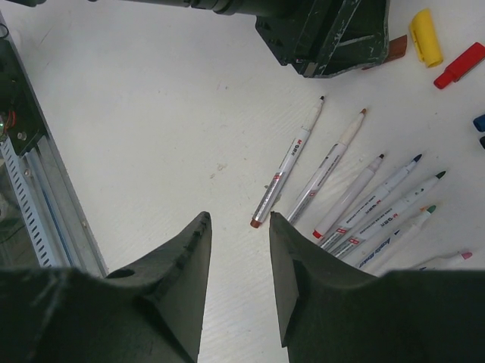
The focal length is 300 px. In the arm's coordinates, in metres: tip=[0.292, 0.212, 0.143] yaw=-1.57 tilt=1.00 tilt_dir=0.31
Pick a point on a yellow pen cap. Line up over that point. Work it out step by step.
Yellow pen cap: at (423, 33)
Where the gripper would land: (300, 210)
Gap right in the picture ≈ 0.095 m
Gap up in the picture ≈ 0.134 m
Picture right, in the arm's axes = (cos(yaw), sin(yaw)) = (cos(-1.57), sin(-1.57)) = (0.001, -1.000)
Picture up, in the arm's axes = (-sin(yaw), cos(yaw)) = (1.000, 0.001)
Move = gap right × picture right + gap up × picture up = 0.095 × (0.001, -1.000) + 0.134 × (1.000, 0.001) = (0.134, -0.095) m
Goal = tip + move = (0.292, 0.212) + (0.134, -0.095) = (0.426, 0.117) m
Distance to move = √(0.134² + (-0.095)²) = 0.164 m
Lined up before the move (within 0.02 m)? 0.164 ≥ 0.02, so no
